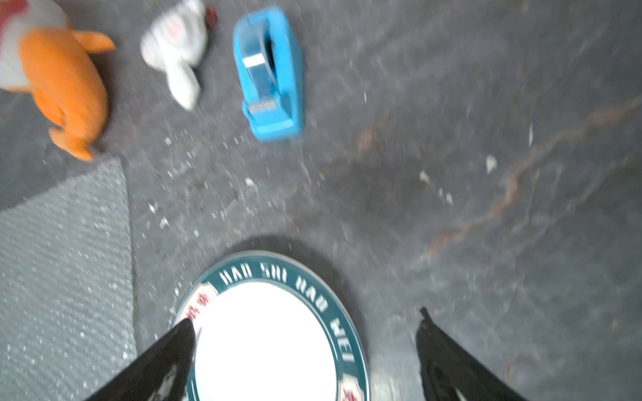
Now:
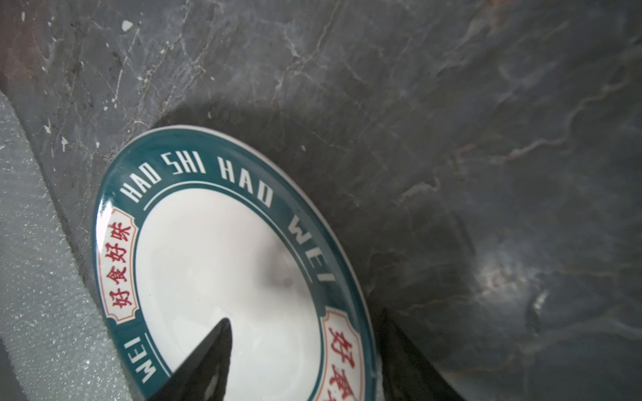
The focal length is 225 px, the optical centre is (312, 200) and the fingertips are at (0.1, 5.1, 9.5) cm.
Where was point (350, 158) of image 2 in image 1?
[366, 294]
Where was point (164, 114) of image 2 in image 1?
[258, 235]
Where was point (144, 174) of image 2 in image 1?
[241, 269]
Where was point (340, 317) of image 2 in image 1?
[351, 384]
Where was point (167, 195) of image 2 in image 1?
[248, 282]
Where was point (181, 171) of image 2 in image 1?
[269, 276]
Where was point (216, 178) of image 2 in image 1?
[291, 285]
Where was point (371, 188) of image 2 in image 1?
[374, 312]
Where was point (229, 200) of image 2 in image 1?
[296, 300]
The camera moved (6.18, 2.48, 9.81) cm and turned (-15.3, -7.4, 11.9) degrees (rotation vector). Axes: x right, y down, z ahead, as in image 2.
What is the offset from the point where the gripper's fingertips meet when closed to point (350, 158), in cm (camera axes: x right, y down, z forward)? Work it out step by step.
Match in image 1: (366, 294)
Lens distortion: small, but non-square pixels can throw off triangulation
Depth ~ 9.1 cm
Right of the camera = (x - centre x) * depth / focal length = (350 - 312) * 9.1 / 225 = 1.5 cm
Down from the camera = (y - centre y) * depth / focal length = (158 - 200) * 9.1 / 225 = -1.7 cm
From the fingertips = (right, down, depth) - fingertips = (1.5, -1.7, 9.1) - (0.1, 5.1, 9.5) = (1.4, -6.8, -0.4) cm
Would closing now pinch that exact spot? no
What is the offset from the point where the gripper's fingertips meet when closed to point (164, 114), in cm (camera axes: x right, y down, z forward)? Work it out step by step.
Match in image 1: (258, 235)
Lens distortion: small
Without the rotation = (258, 235) rotated by (15.3, 7.4, -11.9) degrees = (290, 182)
Parallax in x = 290 - 164 = 126 px
Pixels from centre = 290 - 312 = -22 px
Depth = (focal length * move right - pixels from centre * move ahead) / parallax = (225 * 6.18 - (-22) * 9.81) / 126 = (1390.5 - (-215.82)) / 126 = 1606.32 / 126 = 12.7 cm
Right of the camera ~ -8.3 cm
Down from the camera ~ -4.6 cm
From the fingertips = (right, down, depth) - fingertips = (-8.3, -4.6, 12.7) - (0.1, 5.1, 9.5) = (-8.4, -9.7, 3.2) cm
Would closing now pinch that exact spot? no
